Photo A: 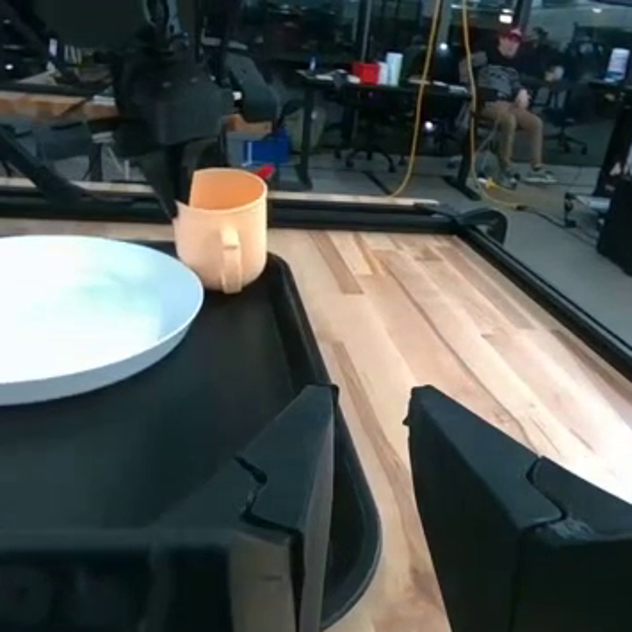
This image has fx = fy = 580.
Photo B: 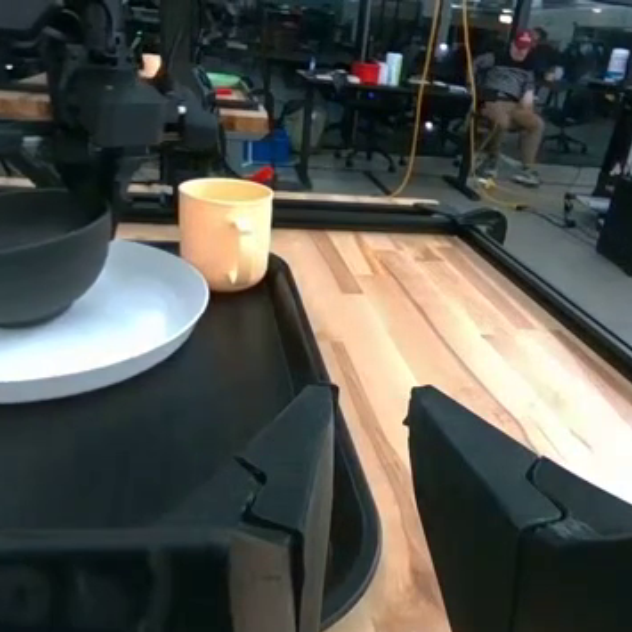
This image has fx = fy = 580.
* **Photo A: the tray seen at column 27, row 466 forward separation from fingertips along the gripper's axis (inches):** 7
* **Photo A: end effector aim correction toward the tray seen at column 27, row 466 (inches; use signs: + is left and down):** (+7, +5)
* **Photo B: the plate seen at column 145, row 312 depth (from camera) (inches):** 19
